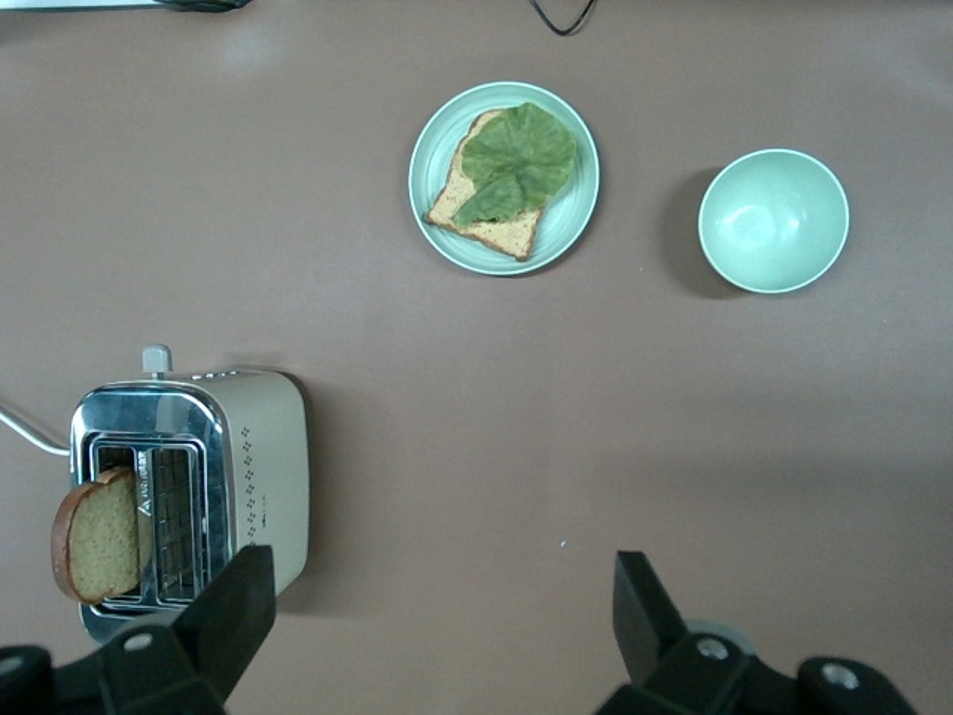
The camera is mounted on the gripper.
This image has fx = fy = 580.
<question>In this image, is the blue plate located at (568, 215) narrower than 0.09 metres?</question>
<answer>No.</answer>
